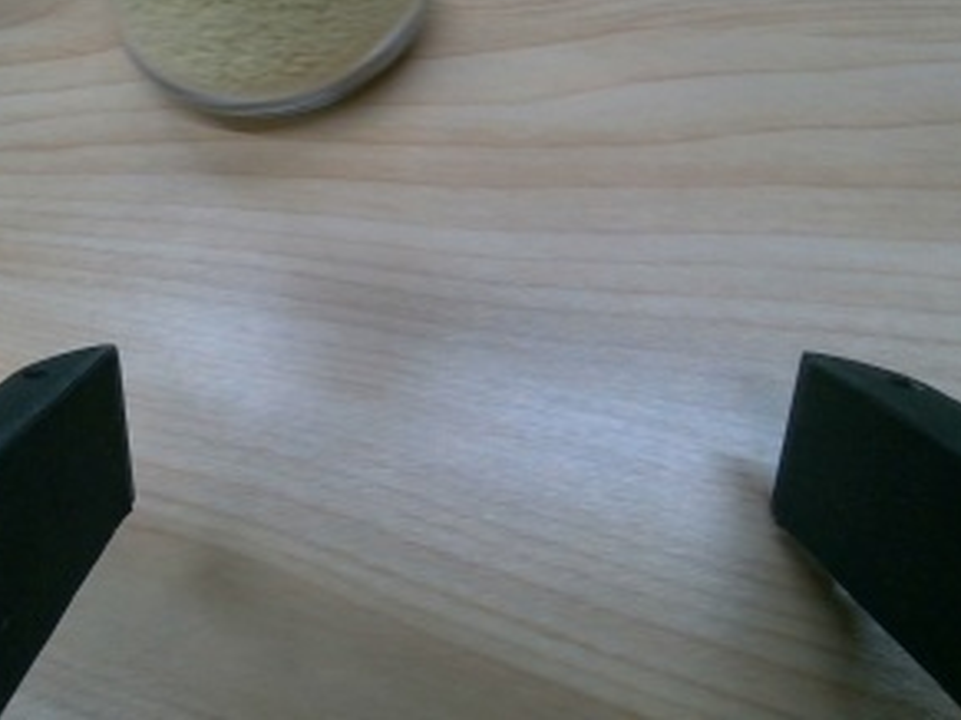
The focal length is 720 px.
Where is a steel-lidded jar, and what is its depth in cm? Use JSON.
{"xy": [272, 14], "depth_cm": 13.1}
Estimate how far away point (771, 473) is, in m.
0.105
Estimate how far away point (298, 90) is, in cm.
14.4
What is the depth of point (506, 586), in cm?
10.2
